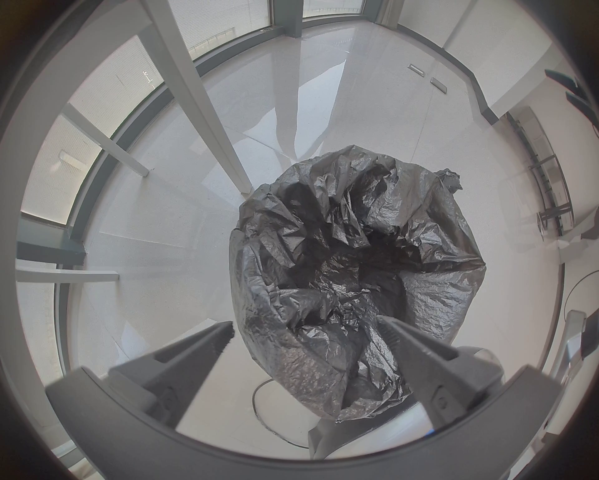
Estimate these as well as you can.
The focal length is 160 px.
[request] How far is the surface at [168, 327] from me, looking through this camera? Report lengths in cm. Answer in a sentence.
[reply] Seen from the camera, the surface at [168, 327] lies at a depth of 31.4 centimeters.
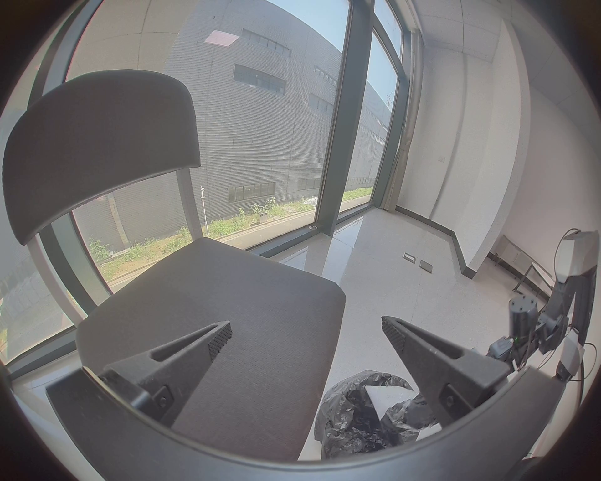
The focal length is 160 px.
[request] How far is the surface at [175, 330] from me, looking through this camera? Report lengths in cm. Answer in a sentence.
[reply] Seen from the camera, the surface at [175, 330] lies at a depth of 16.6 centimeters.
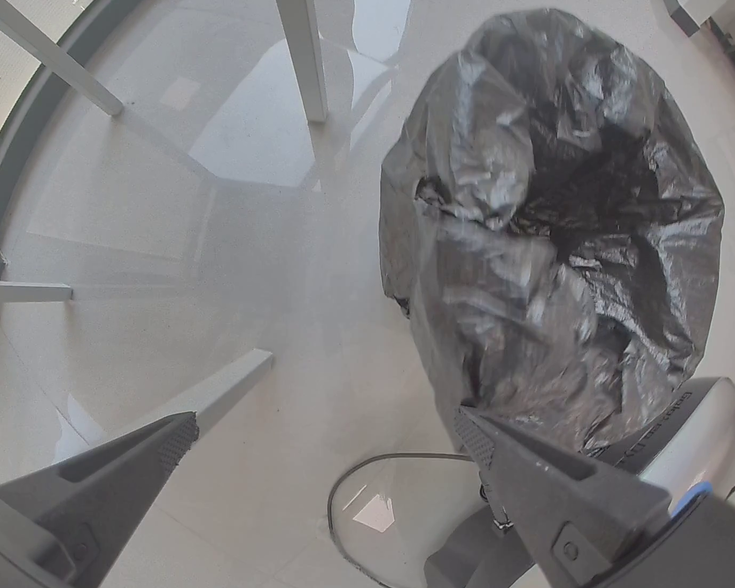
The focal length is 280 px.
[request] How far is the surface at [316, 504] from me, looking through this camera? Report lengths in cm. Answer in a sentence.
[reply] Seen from the camera, the surface at [316, 504] lies at a depth of 33.7 centimeters.
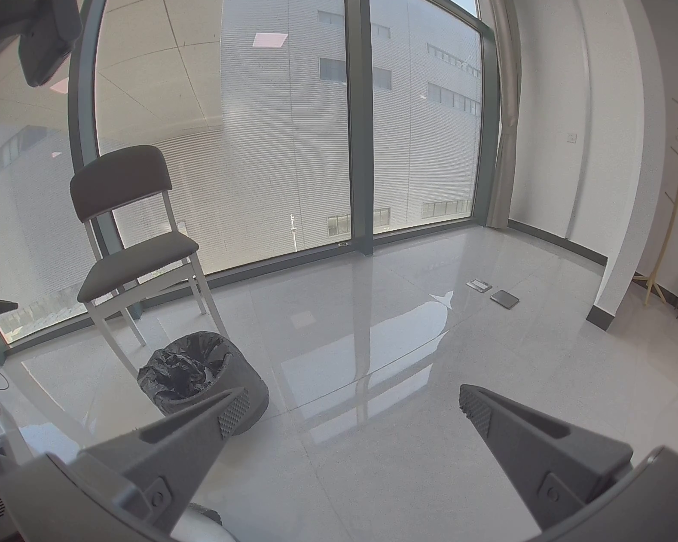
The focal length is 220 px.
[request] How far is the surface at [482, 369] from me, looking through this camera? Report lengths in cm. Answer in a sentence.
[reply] Seen from the camera, the surface at [482, 369] lies at a depth of 63.7 centimeters.
